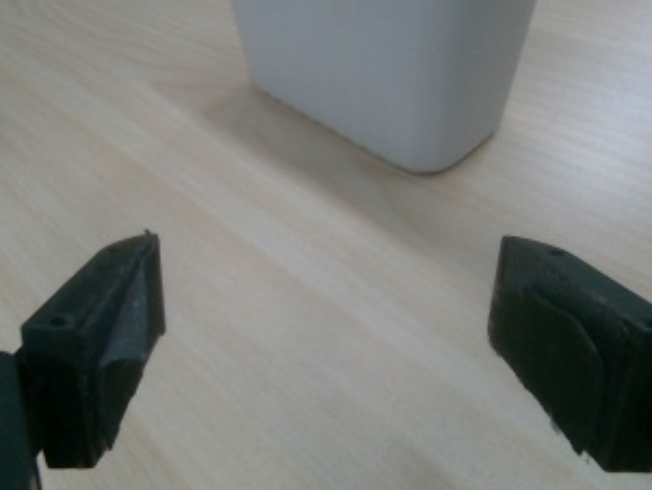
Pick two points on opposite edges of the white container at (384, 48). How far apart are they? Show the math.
True span ≈ 13.7 cm
Edge pixels: (250, 70), (514, 70)
Span in the image = 514 - 250 = 264 px
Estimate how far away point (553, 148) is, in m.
0.22
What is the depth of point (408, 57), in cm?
17.5
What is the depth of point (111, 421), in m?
0.07
